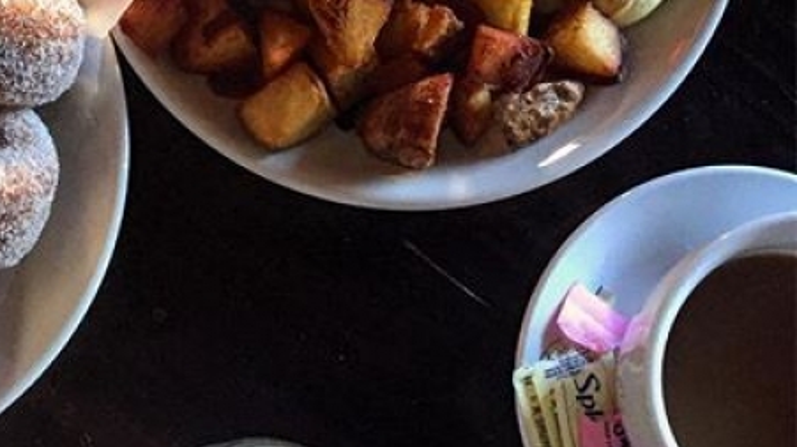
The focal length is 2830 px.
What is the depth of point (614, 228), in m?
0.912
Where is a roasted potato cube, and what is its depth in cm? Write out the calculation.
Pixel: (287, 108)
Edge pixels: (248, 133), (324, 85)
Apparent span = sqrt((324 - 248)**2 + (133 - 85)**2) = 90 px
Actual span ~ 2.8 cm
Distance from the camera = focal length * actual span / apparent span = 2830 * 2.8 / 90 = 88.0 cm
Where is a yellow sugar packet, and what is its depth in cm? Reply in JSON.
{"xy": [539, 435], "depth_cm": 90.9}
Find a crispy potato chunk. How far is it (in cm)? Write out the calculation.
Pixel: (493, 78)
Edge pixels: (455, 131), (523, 36)
Apparent span = sqrt((523 - 455)**2 + (131 - 36)**2) = 117 px
Actual span ~ 3.7 cm
Distance from the camera = focal length * actual span / apparent span = 2830 * 3.7 / 117 = 89.5 cm
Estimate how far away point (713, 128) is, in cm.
94.9
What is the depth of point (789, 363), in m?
0.896
